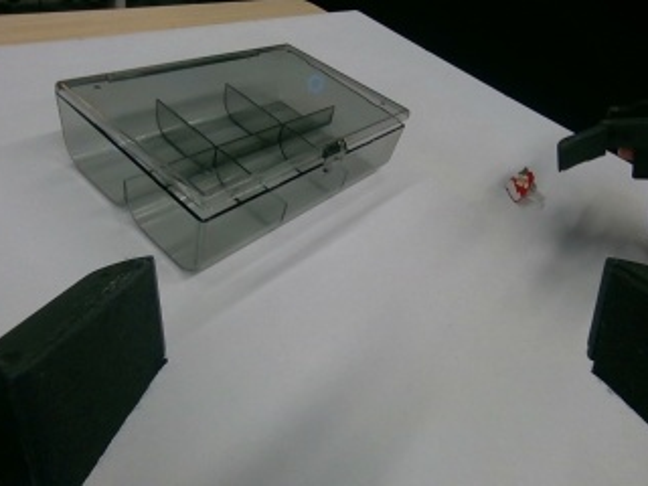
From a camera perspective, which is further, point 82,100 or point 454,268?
point 454,268

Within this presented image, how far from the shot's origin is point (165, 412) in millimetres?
183

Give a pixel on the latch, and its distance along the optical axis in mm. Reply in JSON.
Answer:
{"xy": [333, 148], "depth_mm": 257}

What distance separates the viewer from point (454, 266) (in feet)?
0.969

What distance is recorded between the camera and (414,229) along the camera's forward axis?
1.018 ft

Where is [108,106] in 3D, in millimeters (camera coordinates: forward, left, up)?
(264, 128, 82)

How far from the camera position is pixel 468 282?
287mm

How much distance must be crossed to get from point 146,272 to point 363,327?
17.3 cm

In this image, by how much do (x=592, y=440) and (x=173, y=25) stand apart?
0.531m

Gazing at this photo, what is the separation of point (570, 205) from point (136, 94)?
366 mm

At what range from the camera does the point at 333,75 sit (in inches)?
13.27

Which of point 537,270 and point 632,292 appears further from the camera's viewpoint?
point 537,270

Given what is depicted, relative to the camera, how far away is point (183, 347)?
205mm

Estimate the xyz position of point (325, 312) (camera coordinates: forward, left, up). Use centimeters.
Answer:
(24.0, -0.1, -3.8)

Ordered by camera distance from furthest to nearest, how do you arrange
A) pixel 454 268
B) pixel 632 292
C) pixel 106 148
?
pixel 454 268, pixel 106 148, pixel 632 292

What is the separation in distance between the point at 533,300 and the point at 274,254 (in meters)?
0.176

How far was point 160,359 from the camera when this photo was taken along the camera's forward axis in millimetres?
86

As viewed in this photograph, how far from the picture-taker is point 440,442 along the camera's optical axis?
20.6 cm
